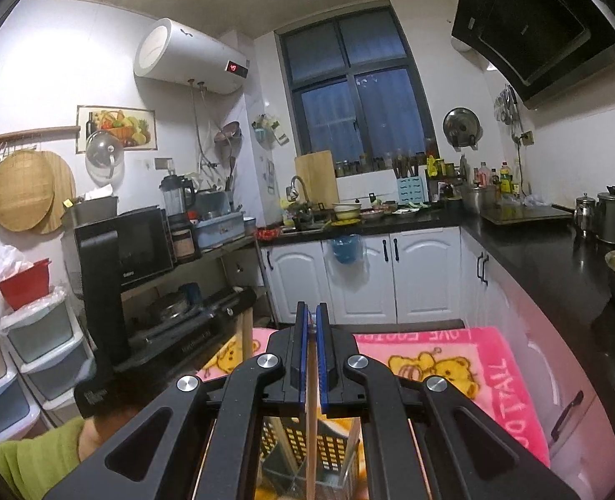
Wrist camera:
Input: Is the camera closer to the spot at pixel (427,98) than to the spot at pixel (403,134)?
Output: Yes
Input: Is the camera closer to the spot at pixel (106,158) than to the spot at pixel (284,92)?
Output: Yes
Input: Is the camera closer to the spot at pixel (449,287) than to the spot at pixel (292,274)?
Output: Yes
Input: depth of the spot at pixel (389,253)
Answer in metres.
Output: 1.40
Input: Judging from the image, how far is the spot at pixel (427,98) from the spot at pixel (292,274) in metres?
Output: 1.64
